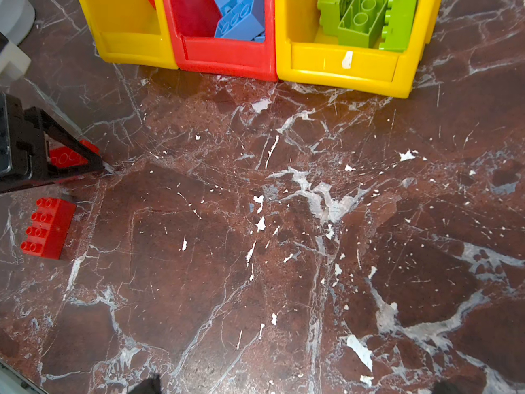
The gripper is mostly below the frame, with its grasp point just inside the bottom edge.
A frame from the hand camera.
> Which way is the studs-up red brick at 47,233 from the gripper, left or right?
Left.
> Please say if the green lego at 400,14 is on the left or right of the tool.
Right.
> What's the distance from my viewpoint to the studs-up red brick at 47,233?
30.7 cm.
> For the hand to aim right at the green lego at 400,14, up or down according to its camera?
Up.
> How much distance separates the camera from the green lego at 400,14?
23.3 cm.
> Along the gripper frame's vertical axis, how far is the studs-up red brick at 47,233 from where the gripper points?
Down by 4.7 cm.
